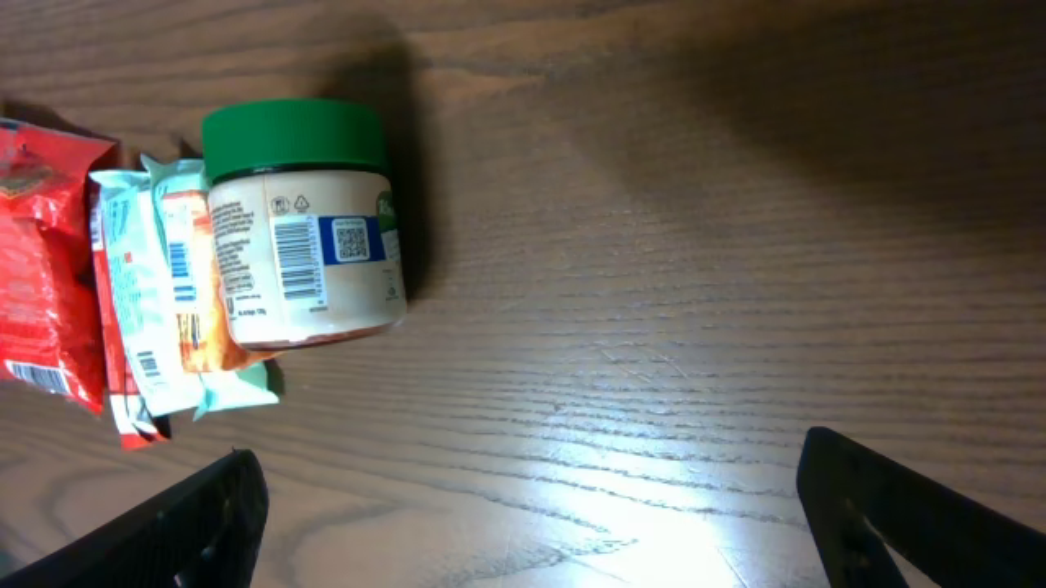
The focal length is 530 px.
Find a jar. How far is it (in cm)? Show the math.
Pixel: (299, 201)
Edges: (285, 101), (321, 341)
Size in pixels = √((321 − 285)² + (341 − 101)²) = 243 px
True size ≈ 8.3 cm
Depth = focal length × true size / size in pixels = 530 × 8.3 / 243 = 18.1 cm
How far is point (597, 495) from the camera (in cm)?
21.3
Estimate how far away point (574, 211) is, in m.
0.204
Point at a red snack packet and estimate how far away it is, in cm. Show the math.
Pixel: (49, 302)
Edges: (47, 389), (56, 133)
Size in pixels = √((56 − 47)² + (389 − 133)²) = 256 px
True size ≈ 14.5 cm
Depth = focal length × true size / size in pixels = 530 × 14.5 / 256 = 30.0 cm
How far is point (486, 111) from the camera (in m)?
0.212
